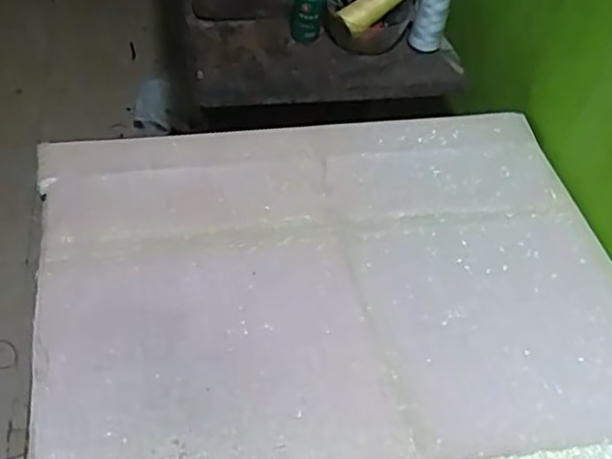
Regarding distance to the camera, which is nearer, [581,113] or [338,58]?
[581,113]

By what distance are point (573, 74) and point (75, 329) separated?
632mm

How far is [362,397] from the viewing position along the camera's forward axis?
0.627 metres

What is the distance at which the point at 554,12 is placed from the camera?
0.852 meters

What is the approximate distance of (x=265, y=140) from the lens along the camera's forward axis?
0.825 metres

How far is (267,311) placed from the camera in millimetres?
681

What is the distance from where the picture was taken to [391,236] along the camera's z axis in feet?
2.495

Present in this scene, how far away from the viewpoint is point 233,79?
88.4 cm

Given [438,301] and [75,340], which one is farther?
[438,301]

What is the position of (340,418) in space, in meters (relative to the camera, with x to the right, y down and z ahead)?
(0.030, 0.166, 0.612)

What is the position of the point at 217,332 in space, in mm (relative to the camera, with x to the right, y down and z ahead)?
(-87, 100, 657)

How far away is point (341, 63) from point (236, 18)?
7.19 inches

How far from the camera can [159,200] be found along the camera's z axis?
0.753m

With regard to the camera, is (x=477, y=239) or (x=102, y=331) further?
(x=477, y=239)

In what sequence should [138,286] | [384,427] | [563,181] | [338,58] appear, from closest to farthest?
[384,427] < [138,286] < [563,181] < [338,58]

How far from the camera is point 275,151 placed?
2.648 feet

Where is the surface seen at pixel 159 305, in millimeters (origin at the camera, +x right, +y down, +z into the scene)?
(-148, 77, 675)

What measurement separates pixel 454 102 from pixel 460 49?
125 millimetres

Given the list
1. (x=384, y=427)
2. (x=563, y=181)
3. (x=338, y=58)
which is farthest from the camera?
(x=338, y=58)

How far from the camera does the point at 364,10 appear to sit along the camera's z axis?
3.184ft

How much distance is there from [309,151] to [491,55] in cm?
32.4

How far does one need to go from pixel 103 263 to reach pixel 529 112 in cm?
57.0
